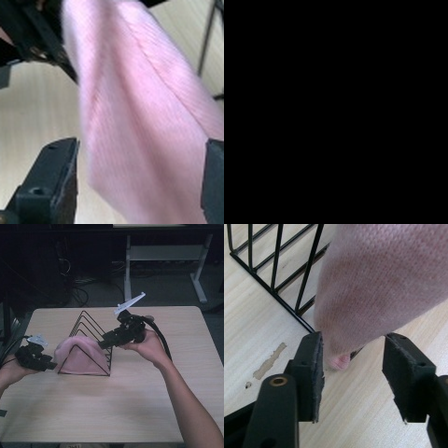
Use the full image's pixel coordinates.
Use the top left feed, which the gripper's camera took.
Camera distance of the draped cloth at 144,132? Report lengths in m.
0.145 metres
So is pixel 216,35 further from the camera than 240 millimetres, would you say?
yes
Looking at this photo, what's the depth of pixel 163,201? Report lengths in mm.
154 millimetres
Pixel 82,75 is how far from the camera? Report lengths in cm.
13.8 centimetres
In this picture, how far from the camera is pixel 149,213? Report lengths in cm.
15.2 centimetres
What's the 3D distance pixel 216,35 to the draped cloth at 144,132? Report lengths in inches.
11.6 inches
